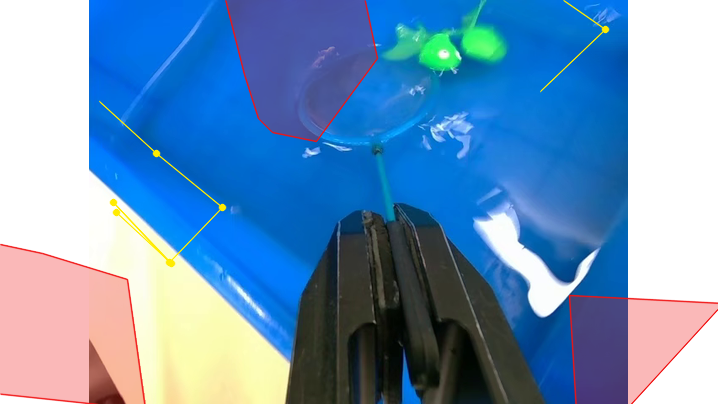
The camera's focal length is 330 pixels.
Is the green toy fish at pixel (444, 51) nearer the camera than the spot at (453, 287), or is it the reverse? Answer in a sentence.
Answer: Weighing the green toy fish at pixel (444, 51) against the spot at (453, 287) for camera distance, the nearer is the spot at (453, 287).
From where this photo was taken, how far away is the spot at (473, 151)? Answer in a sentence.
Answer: From the lens, the spot at (473, 151) is about 16.0 cm away.
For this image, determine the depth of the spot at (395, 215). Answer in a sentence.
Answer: From the lens, the spot at (395, 215) is about 8.9 cm away.
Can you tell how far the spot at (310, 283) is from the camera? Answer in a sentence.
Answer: The camera is separated from the spot at (310, 283) by 6.4 cm.
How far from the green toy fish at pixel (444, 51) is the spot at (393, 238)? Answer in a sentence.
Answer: The straight-line distance between the spot at (393, 238) and the green toy fish at pixel (444, 51) is 12.2 cm.
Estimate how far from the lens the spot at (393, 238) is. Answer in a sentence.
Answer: The distance from the camera to the spot at (393, 238) is 7.3 cm.
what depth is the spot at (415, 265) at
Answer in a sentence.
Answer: The spot at (415, 265) is at a depth of 6.6 cm.
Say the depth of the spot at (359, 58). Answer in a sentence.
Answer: From where the picture was taken, the spot at (359, 58) is about 17.8 cm away.
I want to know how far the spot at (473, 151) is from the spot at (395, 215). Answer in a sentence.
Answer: The segment joining the spot at (473, 151) and the spot at (395, 215) has a length of 8.9 cm.
